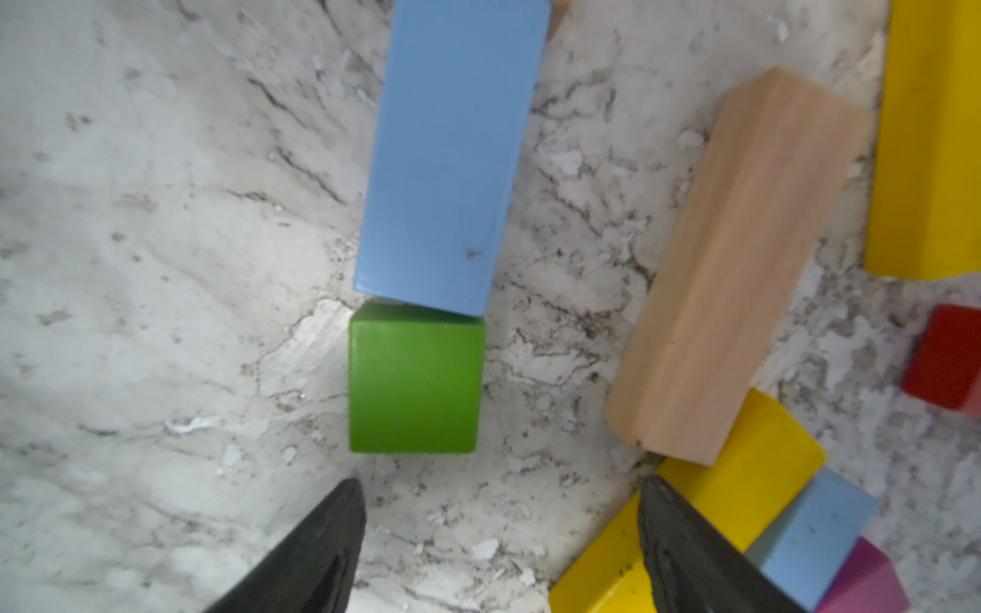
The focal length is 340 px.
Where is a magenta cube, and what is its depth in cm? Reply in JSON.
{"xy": [866, 584], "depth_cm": 11.3}
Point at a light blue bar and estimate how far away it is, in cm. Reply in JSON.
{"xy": [451, 154], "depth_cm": 6.9}
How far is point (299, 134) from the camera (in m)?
0.078
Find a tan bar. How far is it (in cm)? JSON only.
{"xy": [737, 265], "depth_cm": 8.3}
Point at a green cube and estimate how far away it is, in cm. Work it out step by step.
Pixel: (415, 379)
Edge pixels: (348, 376), (482, 380)
Apparent span = √((482 - 348)² + (380 - 376)²) = 134 px
Physical span ≈ 3.0 cm
Distance = focal length × physical span / apparent span = 340 × 3.0 / 134 = 7.6 cm
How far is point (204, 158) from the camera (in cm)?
7.6
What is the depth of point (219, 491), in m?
0.093
